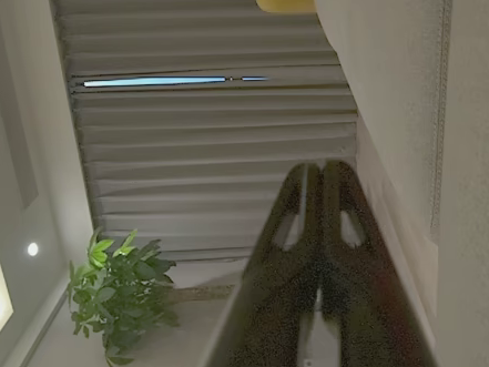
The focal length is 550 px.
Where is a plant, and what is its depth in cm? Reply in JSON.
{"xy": [120, 283], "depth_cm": 339.6}
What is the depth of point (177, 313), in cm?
372.8
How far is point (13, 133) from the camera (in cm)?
360.1
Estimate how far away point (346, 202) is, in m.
0.095
